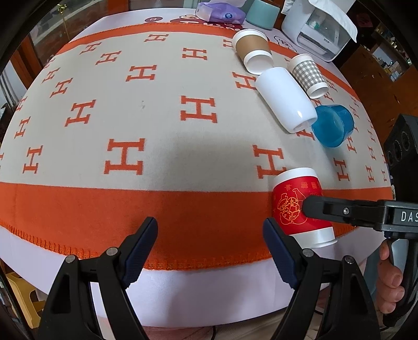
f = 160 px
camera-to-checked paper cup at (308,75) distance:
8.9in.
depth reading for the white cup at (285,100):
6.9in.
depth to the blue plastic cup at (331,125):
7.7in.
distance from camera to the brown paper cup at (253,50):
7.9in.
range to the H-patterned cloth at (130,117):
6.8in.
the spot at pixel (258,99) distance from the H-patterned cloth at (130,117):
7.3in.
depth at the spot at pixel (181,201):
6.1in.
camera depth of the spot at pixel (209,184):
6.6in.
